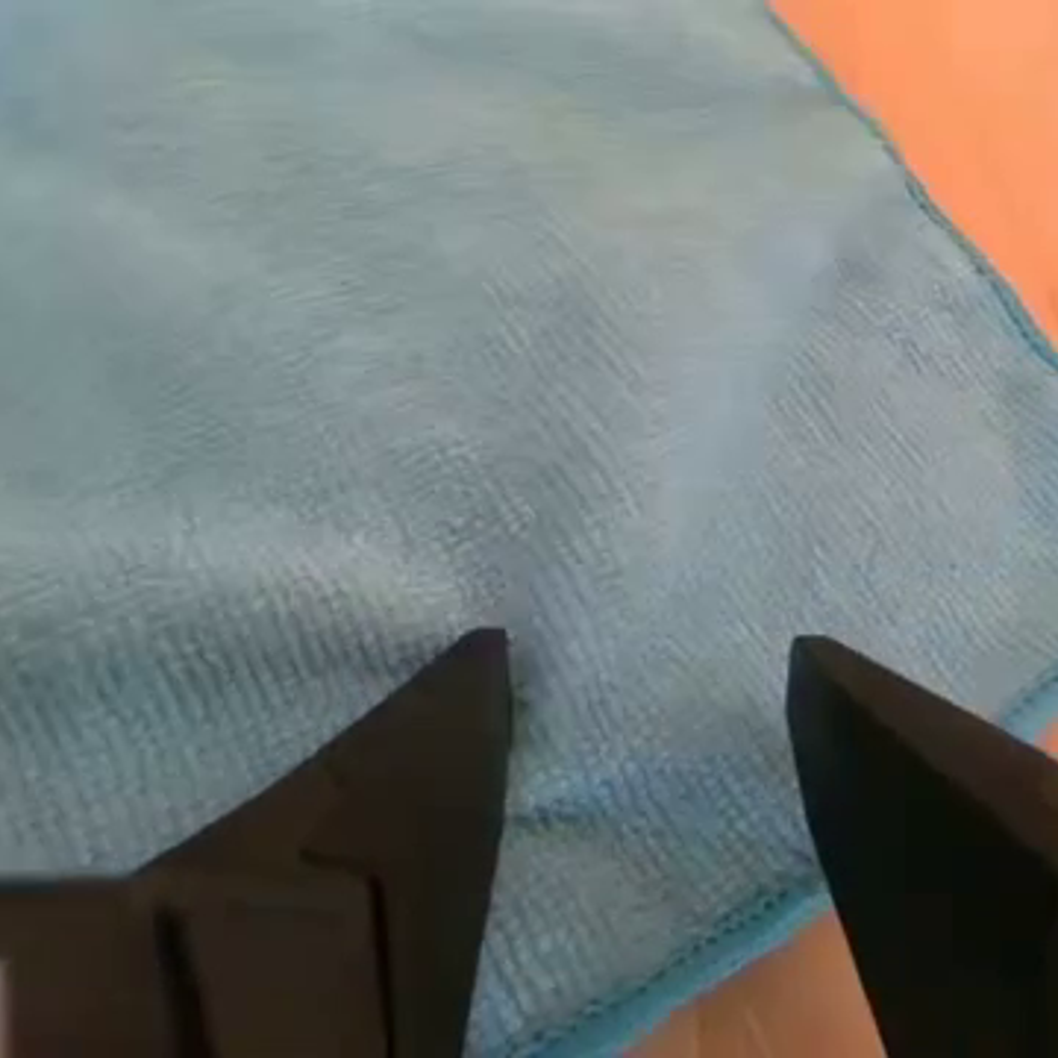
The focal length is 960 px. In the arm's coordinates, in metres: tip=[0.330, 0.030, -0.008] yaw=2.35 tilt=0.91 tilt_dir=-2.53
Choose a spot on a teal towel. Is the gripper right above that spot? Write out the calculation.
Teal towel: at (245, 339)
Going straight down, the gripper lands at: (657, 701)
Error right in the picture ≈ -0.053 m
Error up in the picture ≈ 0.043 m
Picture right, in the arm's axes = (cos(yaw), sin(yaw)) = (cos(2.35), sin(2.35)) = (-0.703, 0.711)
Picture up, in the arm's axes = (-sin(yaw), cos(yaw)) = (-0.711, -0.703)
Move = error right * picture right + error up * picture up = -0.053 * (-0.703, 0.711) + 0.043 * (-0.711, -0.703) = (0.007, -0.068) m
Goal = tip + move = (0.330, 0.030) + (0.007, -0.068) = (0.337, -0.038) m
Length of the move = sqrt(0.007^2 + (-0.068)^2) = 0.068 m
Lined up (within 0.02 m)? 0.068 >= 0.02, so no
